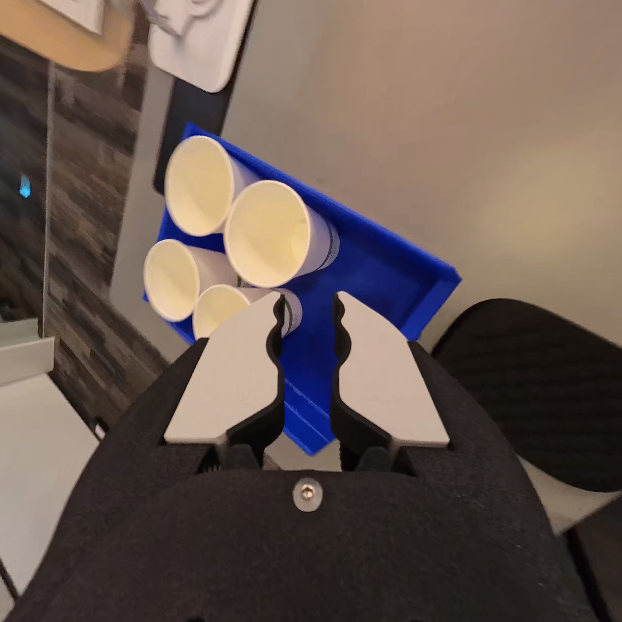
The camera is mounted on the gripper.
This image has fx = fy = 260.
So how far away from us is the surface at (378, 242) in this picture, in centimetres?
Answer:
27cm
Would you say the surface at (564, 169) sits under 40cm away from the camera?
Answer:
yes
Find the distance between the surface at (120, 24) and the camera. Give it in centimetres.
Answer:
24cm
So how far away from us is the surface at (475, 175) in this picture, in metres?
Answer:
0.24m
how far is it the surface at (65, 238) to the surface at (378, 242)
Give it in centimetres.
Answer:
273cm
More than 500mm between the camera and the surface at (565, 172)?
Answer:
no
